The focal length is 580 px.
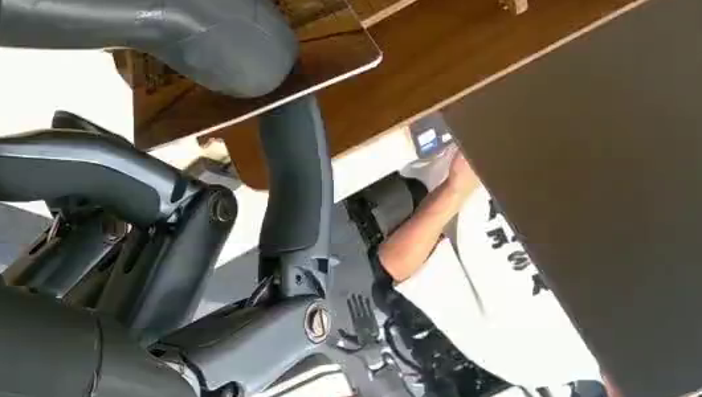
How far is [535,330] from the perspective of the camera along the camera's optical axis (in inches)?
41.73

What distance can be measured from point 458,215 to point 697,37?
0.788 metres

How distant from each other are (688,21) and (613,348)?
6.32 inches

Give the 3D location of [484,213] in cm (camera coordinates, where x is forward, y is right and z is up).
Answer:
(105.3, 23.2, -2.7)

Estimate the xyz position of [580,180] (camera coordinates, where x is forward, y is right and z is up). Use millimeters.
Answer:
(268, 101, 8)

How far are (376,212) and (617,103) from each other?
0.614 metres

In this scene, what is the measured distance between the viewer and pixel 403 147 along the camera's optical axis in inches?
23.41

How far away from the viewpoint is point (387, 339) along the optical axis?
205.5cm

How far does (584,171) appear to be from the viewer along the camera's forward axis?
0.269 metres

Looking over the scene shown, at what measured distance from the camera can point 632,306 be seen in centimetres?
23.9

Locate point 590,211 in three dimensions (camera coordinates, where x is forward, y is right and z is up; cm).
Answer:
(26.1, 10.2, -0.6)

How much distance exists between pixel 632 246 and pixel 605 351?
0.045 meters

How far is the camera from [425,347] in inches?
81.14

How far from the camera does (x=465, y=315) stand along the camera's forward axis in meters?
1.094

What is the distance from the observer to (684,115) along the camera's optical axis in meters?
0.267

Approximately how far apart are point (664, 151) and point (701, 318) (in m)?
0.073

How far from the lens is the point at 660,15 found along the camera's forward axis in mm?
293

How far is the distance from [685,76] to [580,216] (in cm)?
8.2
